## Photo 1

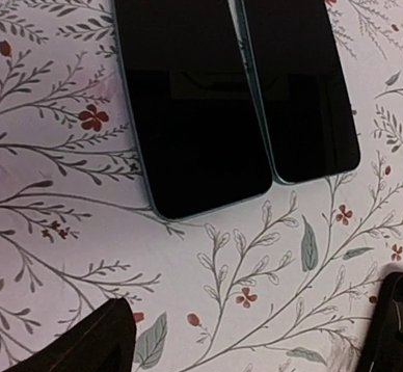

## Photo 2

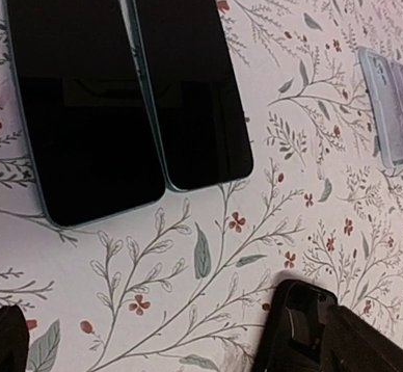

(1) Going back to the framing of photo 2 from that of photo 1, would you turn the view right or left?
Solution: Right.
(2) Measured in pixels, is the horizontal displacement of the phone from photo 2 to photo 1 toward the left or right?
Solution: Right.
